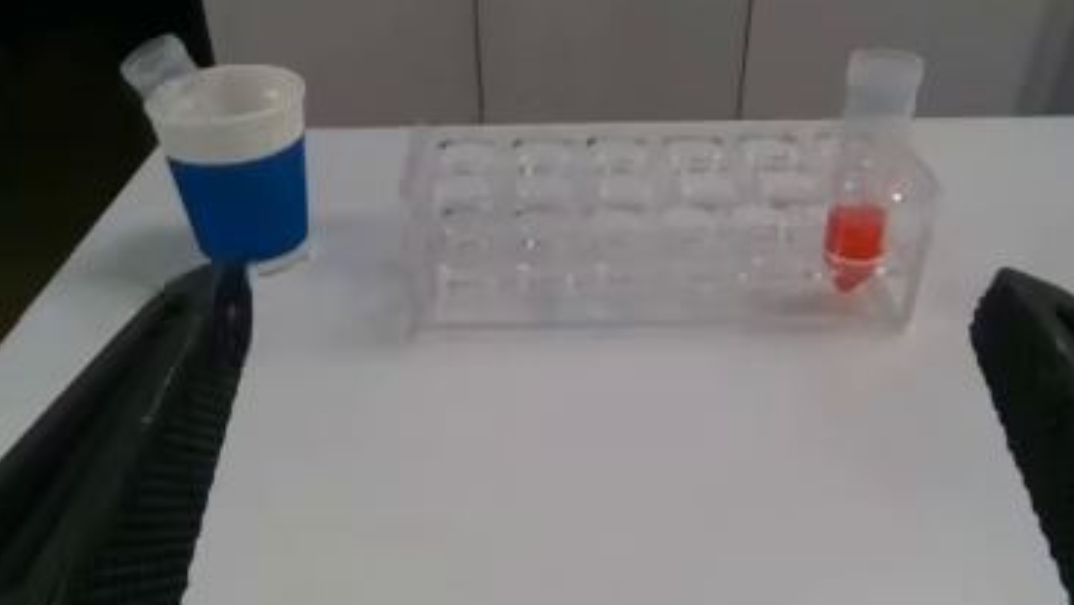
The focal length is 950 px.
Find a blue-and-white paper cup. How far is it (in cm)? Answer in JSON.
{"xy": [236, 215], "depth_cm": 47.8}
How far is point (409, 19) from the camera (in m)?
1.34
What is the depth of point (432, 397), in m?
0.42
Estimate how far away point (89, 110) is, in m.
2.69
